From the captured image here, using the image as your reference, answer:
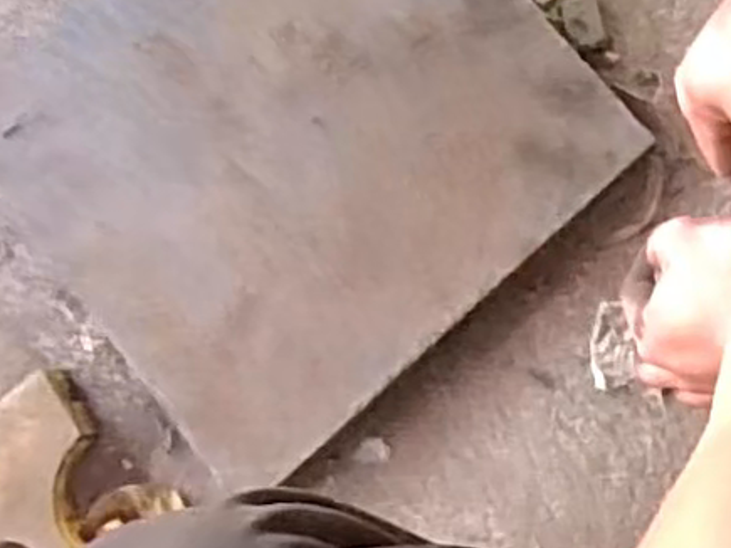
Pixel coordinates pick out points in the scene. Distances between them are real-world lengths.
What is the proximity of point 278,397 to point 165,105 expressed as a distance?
0.179 m

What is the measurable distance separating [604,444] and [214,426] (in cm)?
21.5

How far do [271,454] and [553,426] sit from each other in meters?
0.154

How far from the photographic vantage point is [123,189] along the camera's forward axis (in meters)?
0.660

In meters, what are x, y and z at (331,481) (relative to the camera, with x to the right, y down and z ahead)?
(-0.017, 0.115, 0.621)

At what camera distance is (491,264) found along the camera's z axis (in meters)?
0.591

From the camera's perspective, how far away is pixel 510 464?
1.959 feet

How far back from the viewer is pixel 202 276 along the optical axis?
0.639 meters

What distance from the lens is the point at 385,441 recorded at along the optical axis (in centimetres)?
61.8

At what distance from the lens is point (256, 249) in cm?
63.2

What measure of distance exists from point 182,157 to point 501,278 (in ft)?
0.642

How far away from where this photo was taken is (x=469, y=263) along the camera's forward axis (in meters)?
0.594

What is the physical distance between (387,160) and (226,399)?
0.519ft

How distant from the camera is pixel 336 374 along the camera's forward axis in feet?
2.003

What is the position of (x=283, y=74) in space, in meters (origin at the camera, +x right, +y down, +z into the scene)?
(-0.043, -0.110, 0.640)

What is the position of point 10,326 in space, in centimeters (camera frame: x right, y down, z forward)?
(-20.8, 3.3, 70.1)

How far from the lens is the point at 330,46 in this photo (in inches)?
24.92

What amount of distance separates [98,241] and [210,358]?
96 mm
